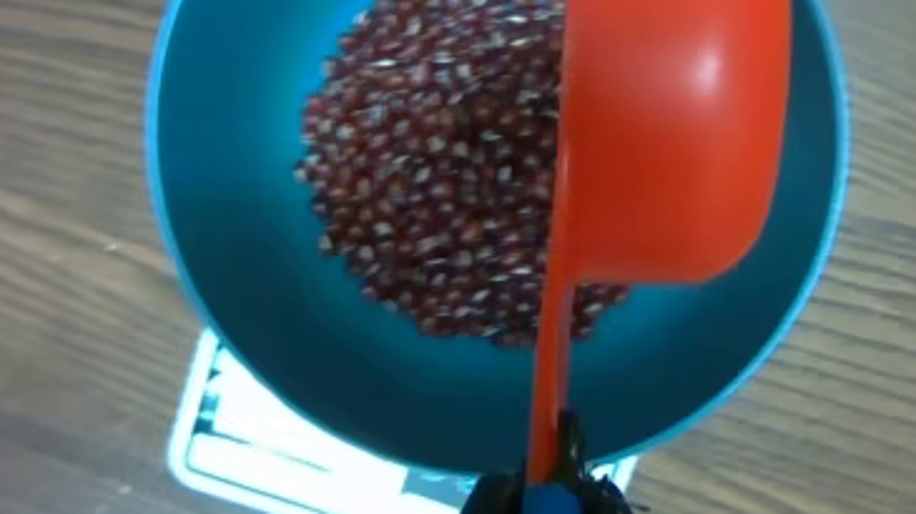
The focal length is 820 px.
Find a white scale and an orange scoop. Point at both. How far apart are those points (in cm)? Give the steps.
White scale: at (257, 460), depth ≈ 27.7 cm
Orange scoop: at (673, 66), depth ≈ 9.9 cm
Offset in the image plane ≈ 15.6 cm
Depth offset = 27.7 - 9.9 = 17.8 cm
Straight-line distance = √(offset in the image plane² + depth offset²) = √(15.6² + 17.8²) = 23.7 cm
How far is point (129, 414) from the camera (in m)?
0.291
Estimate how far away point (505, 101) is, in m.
0.243
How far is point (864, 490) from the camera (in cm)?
30.7
